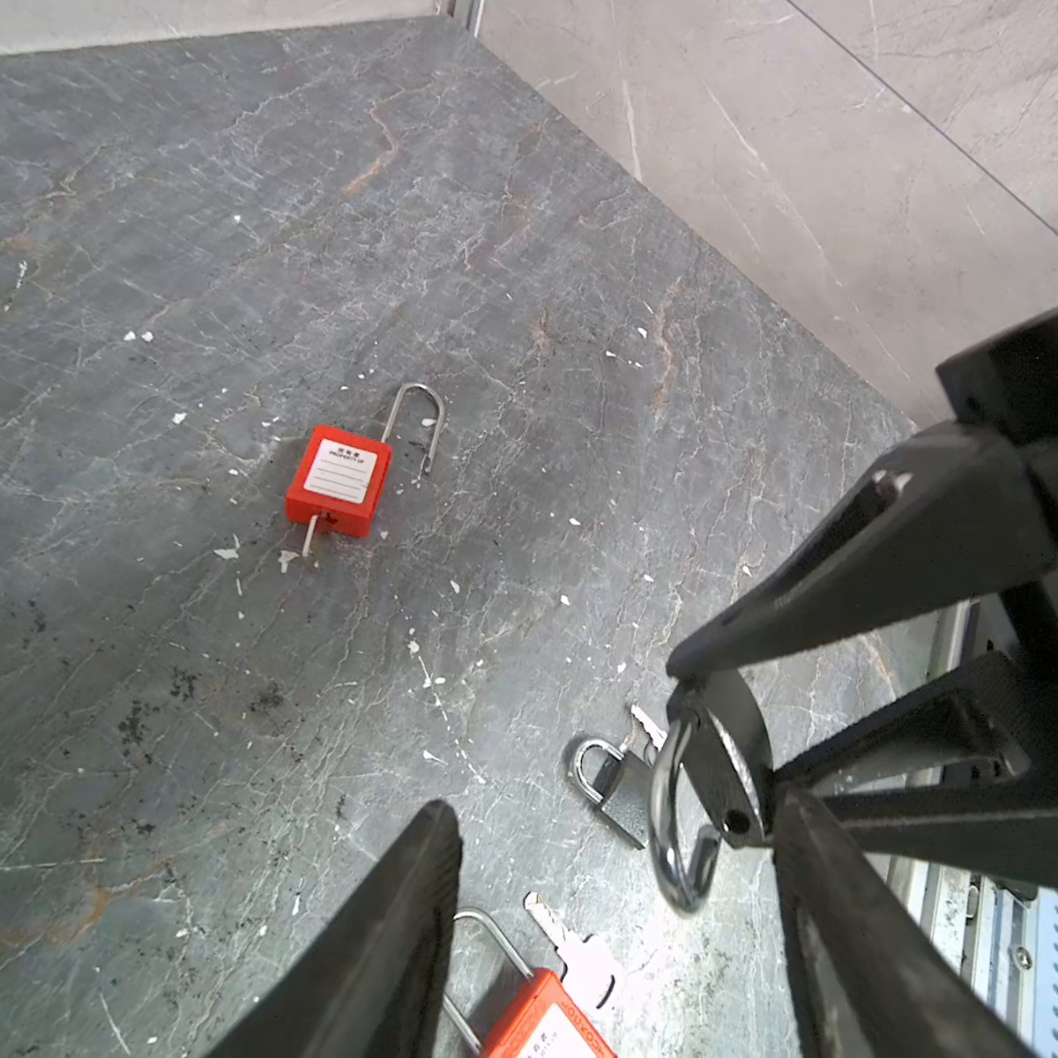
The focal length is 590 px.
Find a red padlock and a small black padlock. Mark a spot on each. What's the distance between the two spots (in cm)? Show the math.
Red padlock: pixel (335, 490), depth ≈ 29.2 cm
Small black padlock: pixel (623, 802), depth ≈ 28.4 cm
Offset in the image plane ≈ 19.9 cm
Depth offset = 29.2 - 28.4 = 0.8 cm
Distance = √(offset in the image plane² + depth offset²) = √(19.9² + 0.8²) = 19.9 cm
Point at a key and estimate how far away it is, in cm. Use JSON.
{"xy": [594, 972], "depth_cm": 25.5}
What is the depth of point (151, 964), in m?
0.203
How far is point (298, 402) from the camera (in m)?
0.331
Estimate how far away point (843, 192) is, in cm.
59.1
